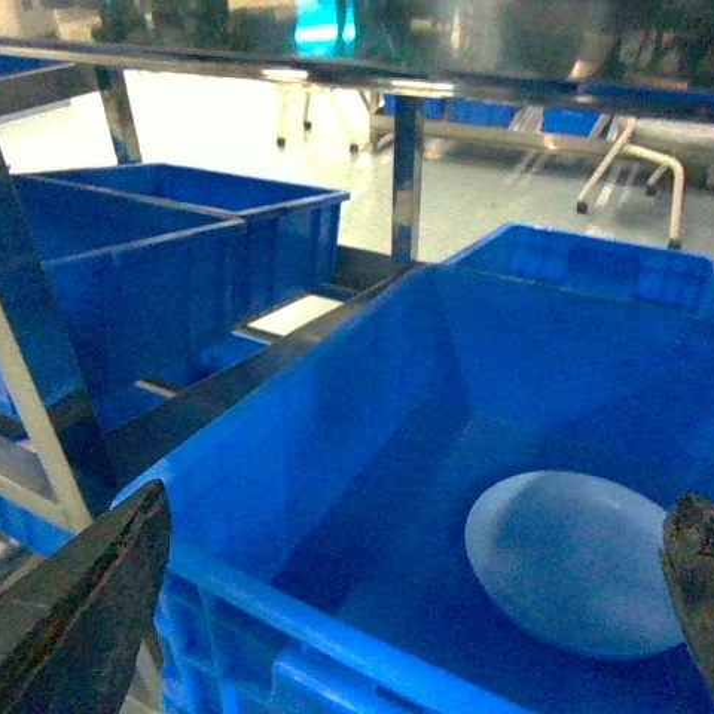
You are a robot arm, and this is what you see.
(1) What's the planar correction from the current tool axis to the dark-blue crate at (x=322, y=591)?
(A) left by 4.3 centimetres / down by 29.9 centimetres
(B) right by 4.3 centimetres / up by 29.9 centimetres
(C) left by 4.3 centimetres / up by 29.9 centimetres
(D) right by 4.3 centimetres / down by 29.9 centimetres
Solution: A
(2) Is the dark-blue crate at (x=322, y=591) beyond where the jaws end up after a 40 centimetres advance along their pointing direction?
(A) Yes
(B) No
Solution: B
